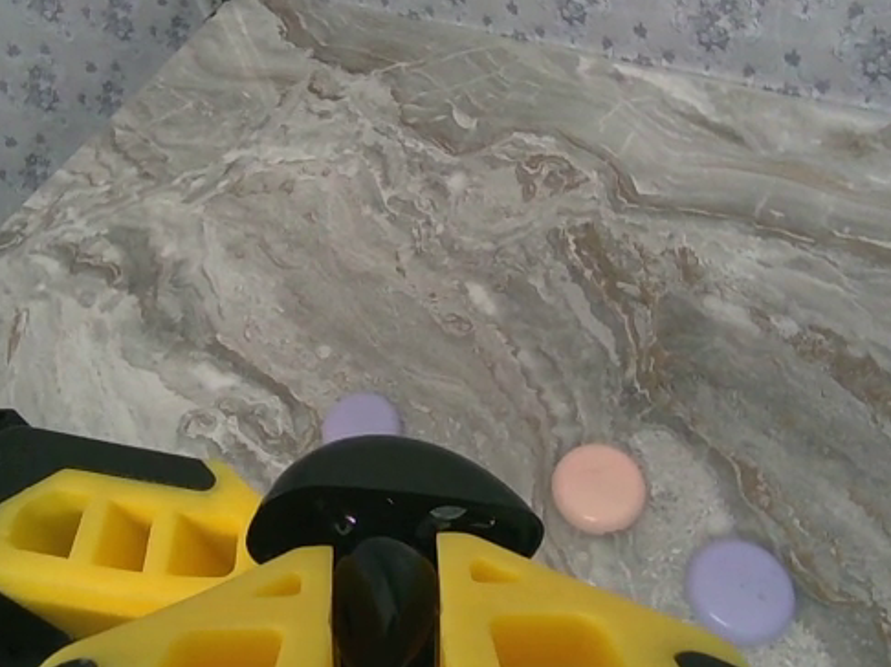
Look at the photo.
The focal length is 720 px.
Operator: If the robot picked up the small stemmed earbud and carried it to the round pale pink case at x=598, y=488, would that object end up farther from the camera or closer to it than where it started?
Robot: farther
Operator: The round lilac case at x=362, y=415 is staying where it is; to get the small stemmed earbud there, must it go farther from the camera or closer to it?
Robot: farther
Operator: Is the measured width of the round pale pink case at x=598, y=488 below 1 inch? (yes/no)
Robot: No.
